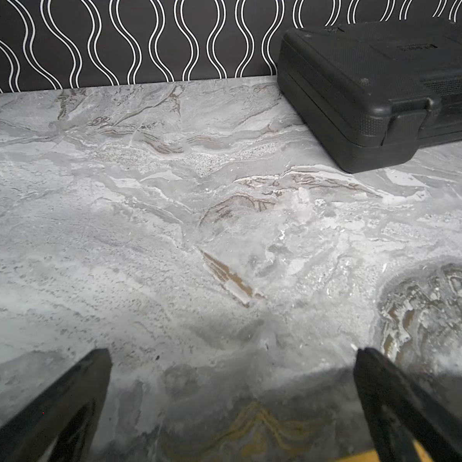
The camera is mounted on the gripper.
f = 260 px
Operator: Which way should the end effector shift to line up with the black tool case at (391, 87), left or right?
Robot: Right
Operator: In the eye-in-hand camera, how far vertically is the black tool case at (391, 87) from the gripper's approach line? No need to be exact.
Robot: 8cm up
Operator: How far does the TCP still need to travel forward to reach the level of the black tool case at (391, 87)? No need to be exact.
Robot: 17cm
